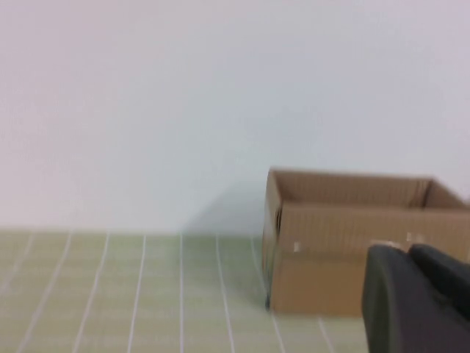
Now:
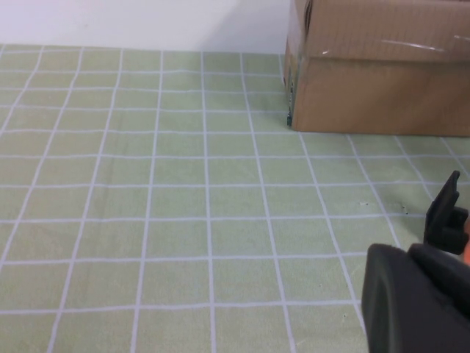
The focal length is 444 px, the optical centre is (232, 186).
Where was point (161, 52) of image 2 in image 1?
[144, 236]
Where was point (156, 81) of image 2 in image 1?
[138, 263]
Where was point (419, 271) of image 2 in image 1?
on the gripper
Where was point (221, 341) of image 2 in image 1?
out of view
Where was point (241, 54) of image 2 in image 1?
[217, 237]
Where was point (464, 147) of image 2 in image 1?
hidden
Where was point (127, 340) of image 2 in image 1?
out of view
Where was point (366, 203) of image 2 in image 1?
out of view
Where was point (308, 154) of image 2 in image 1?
[280, 337]
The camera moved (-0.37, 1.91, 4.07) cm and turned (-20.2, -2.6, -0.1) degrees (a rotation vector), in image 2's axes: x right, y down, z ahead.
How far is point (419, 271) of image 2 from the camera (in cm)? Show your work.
Same point in image 1: it moves with the camera, so can't triangulate
Depth by eye ≈ 9.3 cm
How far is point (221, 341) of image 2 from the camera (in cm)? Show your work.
Same point in image 1: out of view, so can't triangulate
Depth by eye ≈ 28.5 cm
